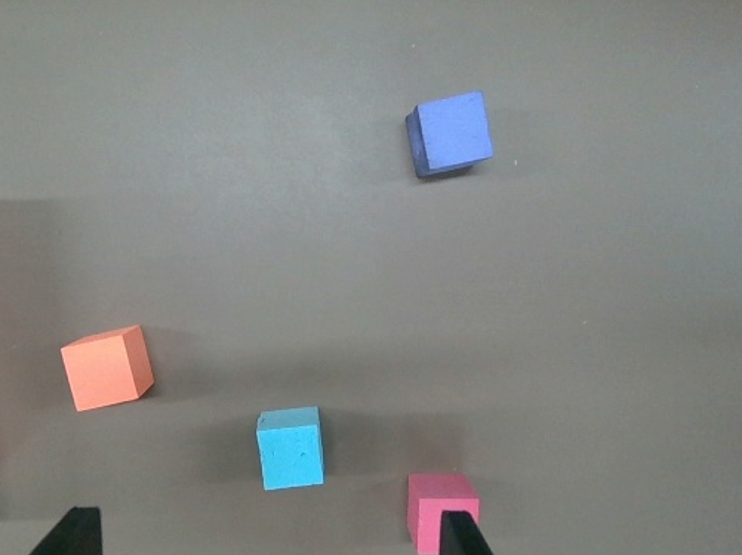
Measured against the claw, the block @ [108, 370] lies left.
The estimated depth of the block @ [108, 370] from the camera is 53 cm.
